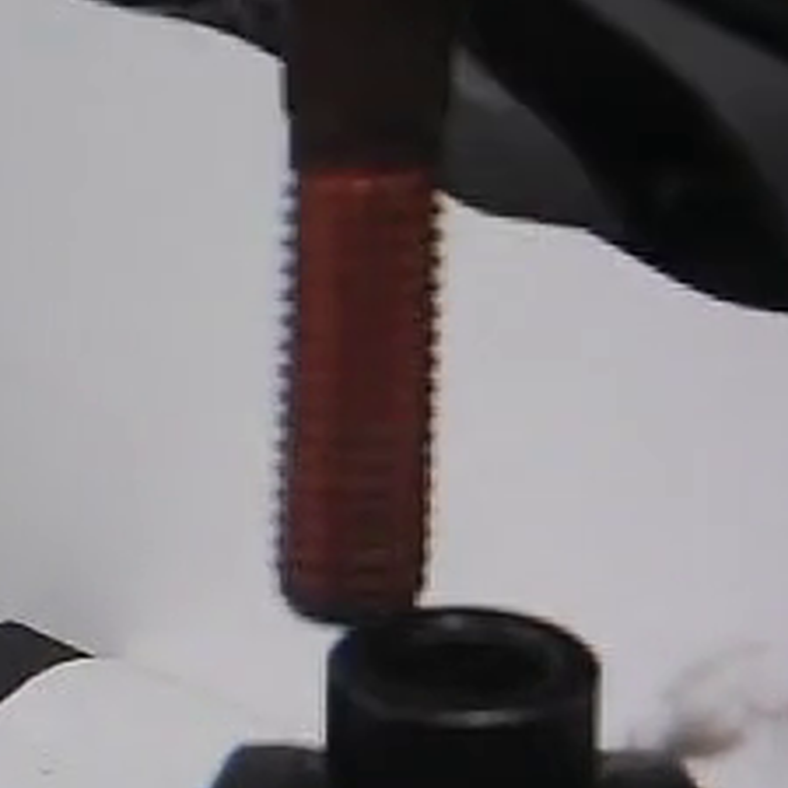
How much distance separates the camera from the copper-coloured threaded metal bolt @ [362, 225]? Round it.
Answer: 0.10 metres
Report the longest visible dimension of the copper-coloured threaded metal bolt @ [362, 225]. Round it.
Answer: 0.03 metres
